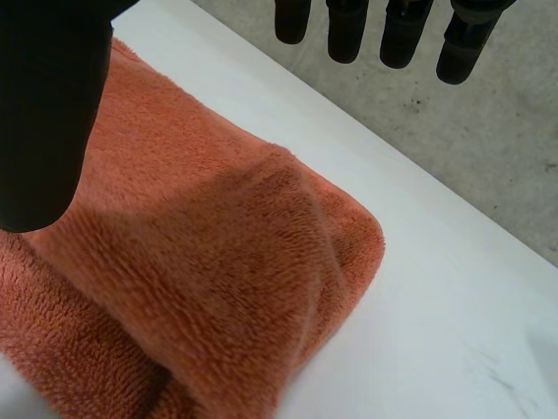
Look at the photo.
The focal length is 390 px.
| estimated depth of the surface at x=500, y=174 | 57.5 cm |
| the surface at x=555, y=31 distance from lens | 49.6 cm |
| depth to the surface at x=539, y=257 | 57.7 cm |
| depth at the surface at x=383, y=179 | 54.5 cm |
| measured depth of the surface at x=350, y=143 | 58.5 cm |
